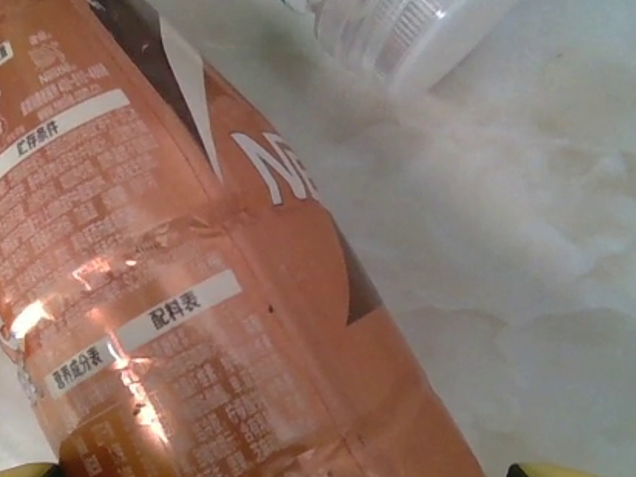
**Which one is more in the foreground, the spot at (613, 284) or the brown-labelled bottle near (196, 349)?**
the brown-labelled bottle near (196, 349)

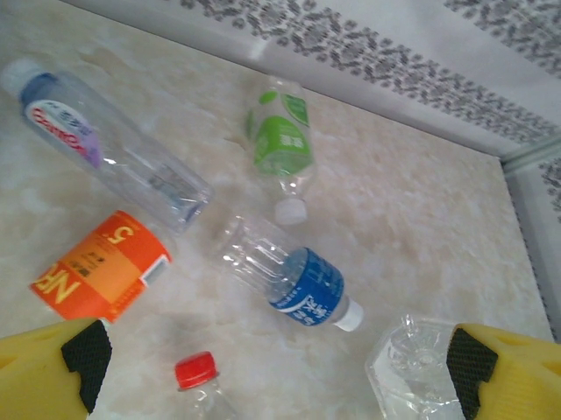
**Which one is more in the foreground, the spot at (378, 124) or the blue-label bottle near (298, 285)?**
the blue-label bottle near (298, 285)

